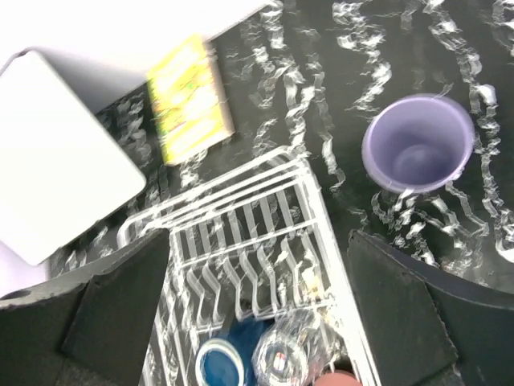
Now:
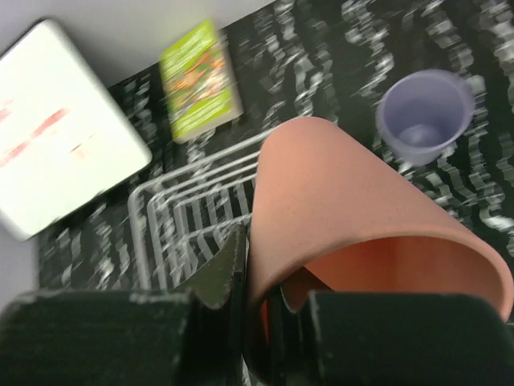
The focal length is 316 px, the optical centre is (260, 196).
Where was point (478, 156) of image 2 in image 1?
[489, 179]
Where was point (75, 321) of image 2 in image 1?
on the gripper
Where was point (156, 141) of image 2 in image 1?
[151, 162]
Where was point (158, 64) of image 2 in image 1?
[148, 83]
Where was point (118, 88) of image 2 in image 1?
[111, 109]
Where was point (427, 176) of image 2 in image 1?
[433, 201]
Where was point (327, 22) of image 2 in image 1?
[317, 29]
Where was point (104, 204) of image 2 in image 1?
[105, 227]
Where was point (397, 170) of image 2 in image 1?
[397, 196]
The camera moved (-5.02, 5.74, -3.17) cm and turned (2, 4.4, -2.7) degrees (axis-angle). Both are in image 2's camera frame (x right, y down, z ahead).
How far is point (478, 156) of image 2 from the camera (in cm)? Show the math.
Match in image 1: (489, 179)
Lens distortion: small
Corrected for the turn = (489, 179) rotated by (-2, -4.4, 2.7) degrees = (454, 200)
Disparity in y = 200 - 156 = 44 px
Pixels from centre = 200 - 196 = 4 px
Depth = (focal length * move down - pixels from centre * move ahead) / disparity = (316 * 5.74 - 4 * (-3.17)) / 44 = (1813.84 - (-12.68)) / 44 = 1826.52 / 44 = 41.5 cm
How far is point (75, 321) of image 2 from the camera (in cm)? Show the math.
Match in image 1: it moves with the camera, so can't triangulate
Estimated depth ≈ 3.2 cm
